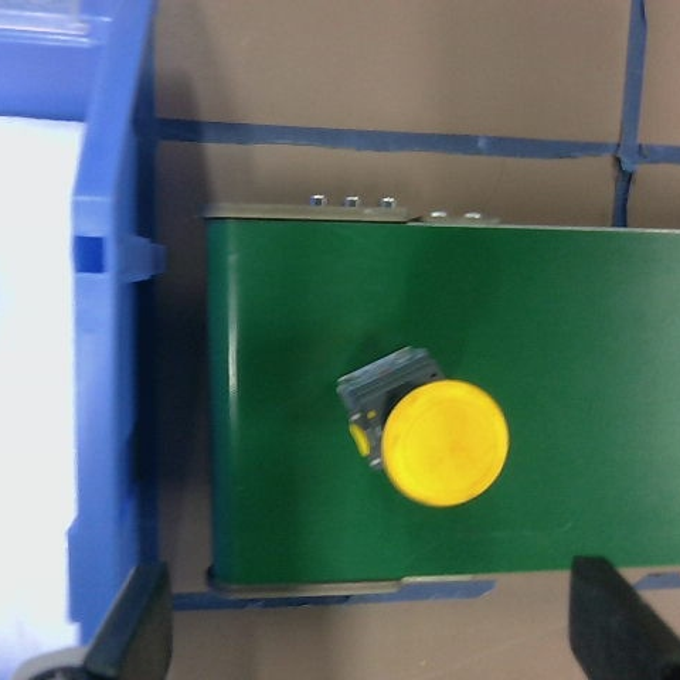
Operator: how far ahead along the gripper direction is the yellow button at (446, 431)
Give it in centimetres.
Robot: 5.8 centimetres more.
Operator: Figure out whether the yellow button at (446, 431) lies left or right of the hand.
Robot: Easy: right.
